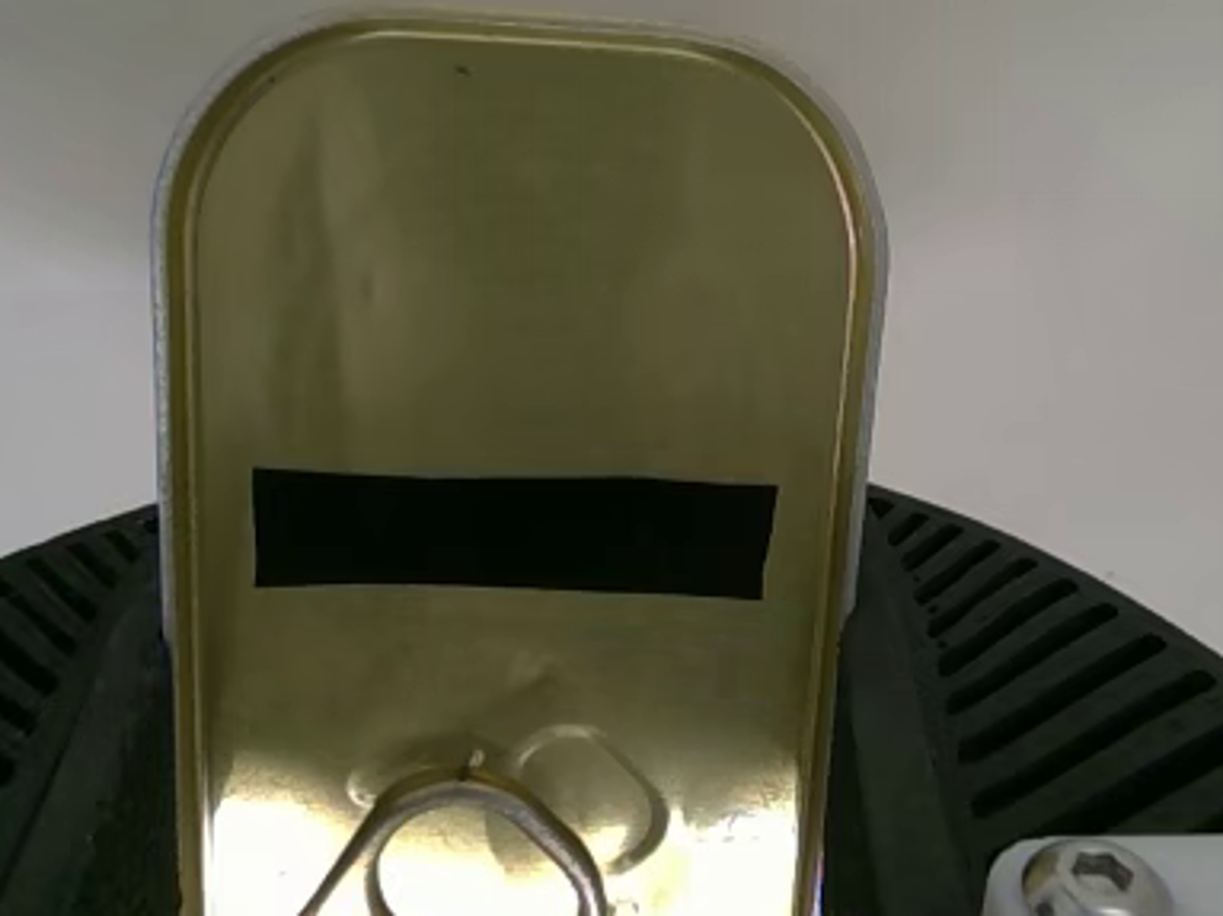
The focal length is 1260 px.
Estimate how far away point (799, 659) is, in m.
0.10
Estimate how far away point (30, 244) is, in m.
0.19
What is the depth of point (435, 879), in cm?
10.1
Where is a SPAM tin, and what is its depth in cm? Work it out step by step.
Position in the image: (512, 317)
Endpoints: (163, 586), (846, 610)
Span in the image = sqrt((846 - 163)^2 + (610 - 586)^2) = 683 px
Real span: about 5.3 cm
Depth = focal length * real span / span in the image = 1260 * 5.3 / 683 = 9.8 cm
